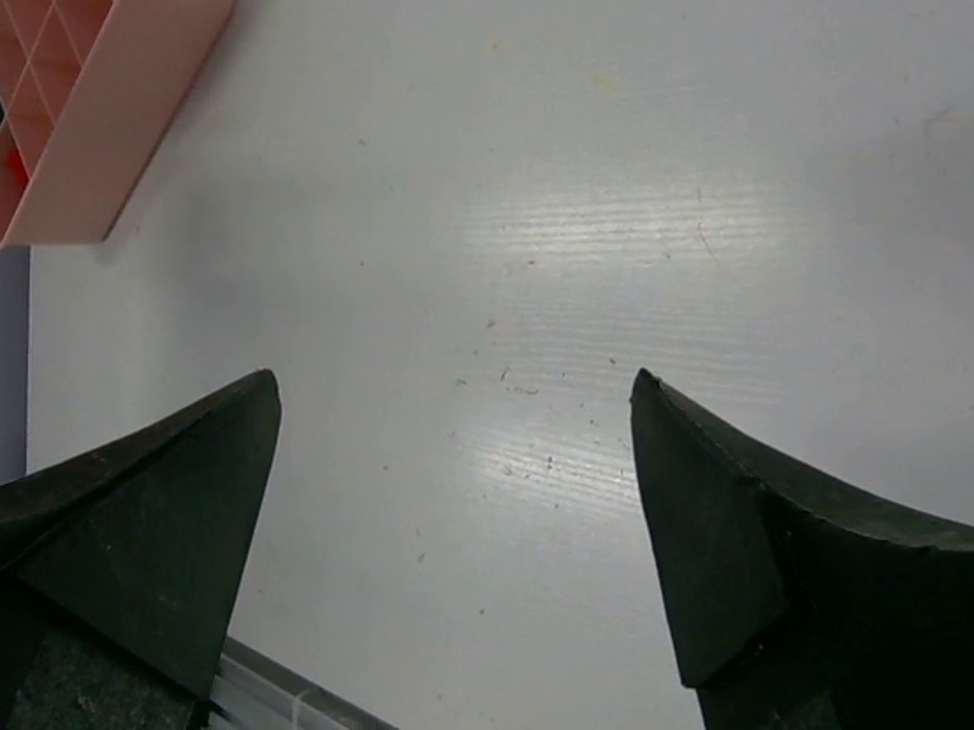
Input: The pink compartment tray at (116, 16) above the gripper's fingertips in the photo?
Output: yes
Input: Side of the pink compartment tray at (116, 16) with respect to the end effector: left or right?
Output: left
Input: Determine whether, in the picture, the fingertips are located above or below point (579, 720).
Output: above
